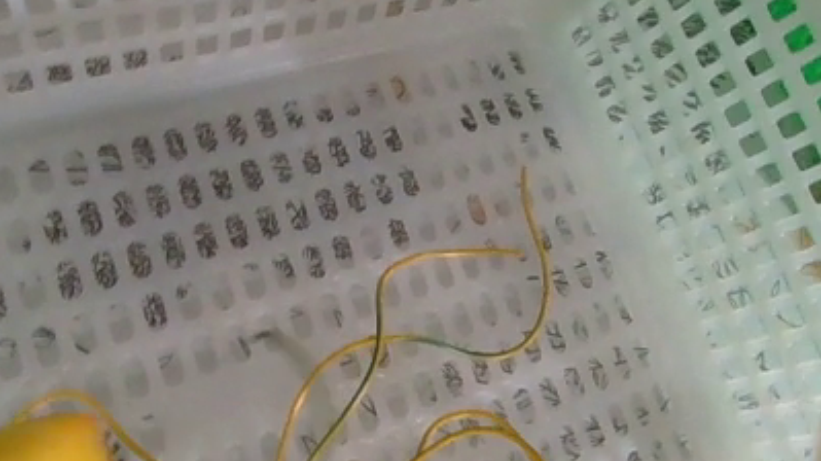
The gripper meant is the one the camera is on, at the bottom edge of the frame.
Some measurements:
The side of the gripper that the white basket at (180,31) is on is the left.
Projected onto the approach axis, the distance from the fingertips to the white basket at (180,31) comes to 6.1 inches.
